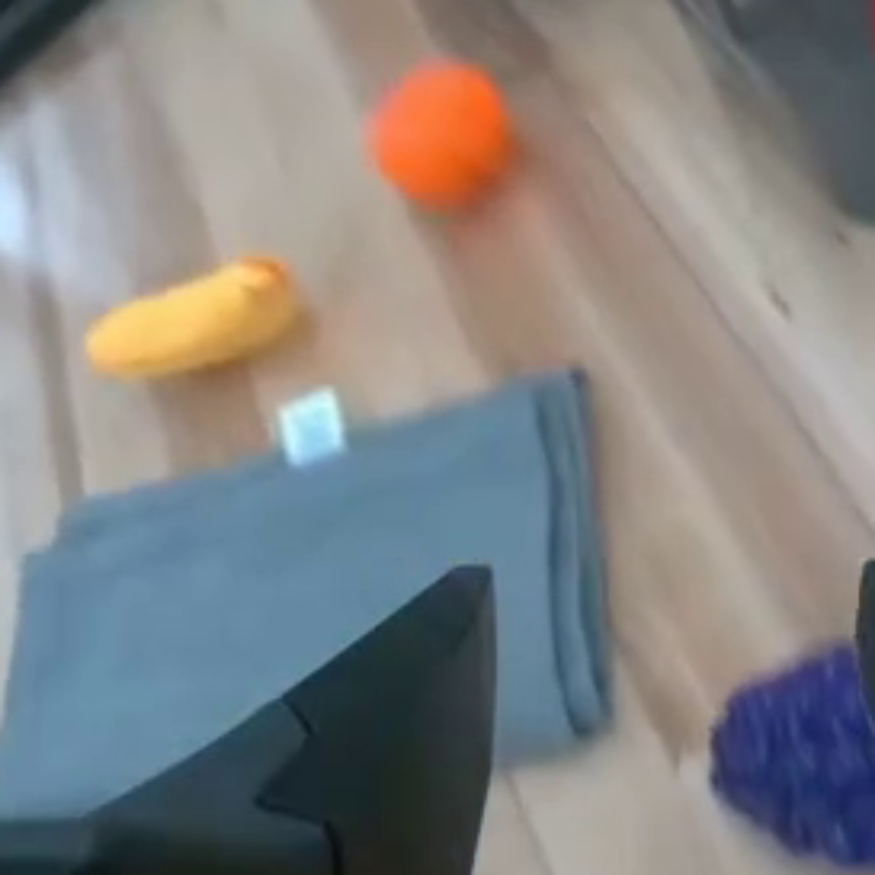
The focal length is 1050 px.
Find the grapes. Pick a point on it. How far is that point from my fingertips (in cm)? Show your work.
Where the fingertips would meet: at (681, 600), depth ≈ 10.9 cm
Grapes: at (818, 754), depth ≈ 22.0 cm
Forward = object depth - fingertip depth = 22.0 - 10.9 = 11.1 cm
Right of the fingertips ≈ 4.0 cm
Down from the fingertips ≈ 5.2 cm
Straight-line distance = √(forward² + right² + down²) = √(11.1² + 4.0² + 5.2²) = 12.9 cm
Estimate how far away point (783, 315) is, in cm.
31.7
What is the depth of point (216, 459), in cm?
40.1
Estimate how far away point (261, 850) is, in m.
0.049
